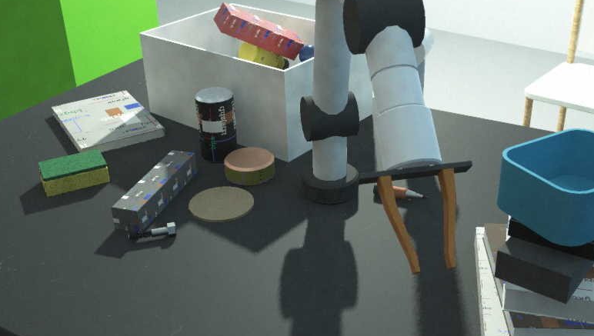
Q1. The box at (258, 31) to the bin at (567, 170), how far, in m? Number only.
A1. 0.65

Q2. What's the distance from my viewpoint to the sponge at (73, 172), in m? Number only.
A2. 1.17

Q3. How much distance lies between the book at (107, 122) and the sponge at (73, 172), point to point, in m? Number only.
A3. 0.24

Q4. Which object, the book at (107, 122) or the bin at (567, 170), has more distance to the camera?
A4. book

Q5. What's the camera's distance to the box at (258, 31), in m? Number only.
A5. 1.31

